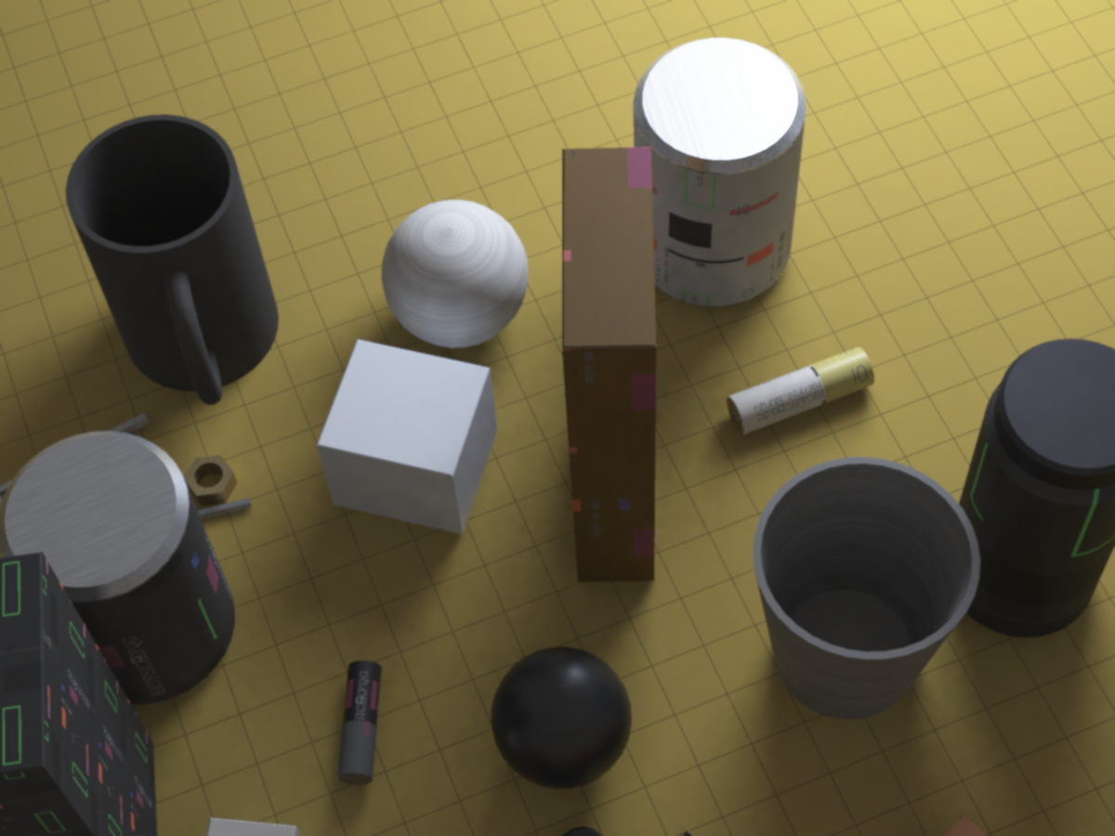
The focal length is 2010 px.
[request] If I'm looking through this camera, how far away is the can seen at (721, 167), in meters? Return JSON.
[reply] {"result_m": 0.845}
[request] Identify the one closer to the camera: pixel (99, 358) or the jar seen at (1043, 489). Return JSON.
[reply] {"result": "jar seen at (1043, 489)"}
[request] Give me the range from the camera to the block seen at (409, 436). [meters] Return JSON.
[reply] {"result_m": 0.847}
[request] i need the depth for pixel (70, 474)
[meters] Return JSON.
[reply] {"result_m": 0.779}
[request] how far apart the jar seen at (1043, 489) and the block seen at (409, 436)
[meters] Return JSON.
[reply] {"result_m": 0.264}
